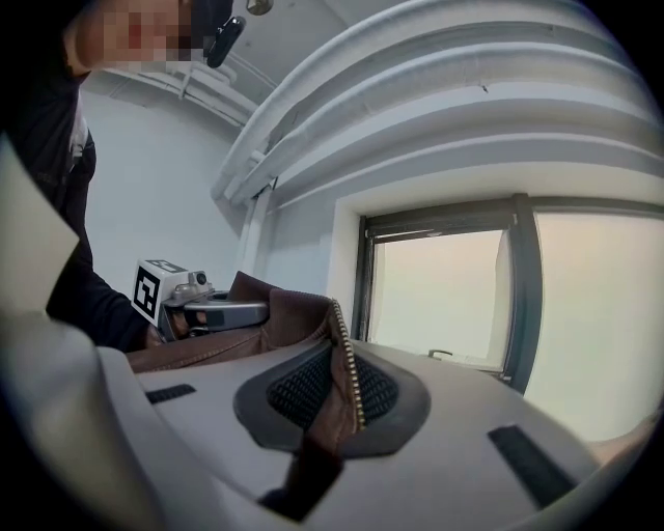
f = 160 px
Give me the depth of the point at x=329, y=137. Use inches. 23.5
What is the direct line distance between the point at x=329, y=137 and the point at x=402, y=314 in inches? 39.2
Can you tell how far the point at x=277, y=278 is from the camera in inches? 44.7
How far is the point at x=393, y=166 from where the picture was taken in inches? 25.6
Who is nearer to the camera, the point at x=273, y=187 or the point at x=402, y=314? point at x=402, y=314
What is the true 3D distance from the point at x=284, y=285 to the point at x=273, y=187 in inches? 32.2
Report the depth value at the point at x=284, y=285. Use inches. 41.6
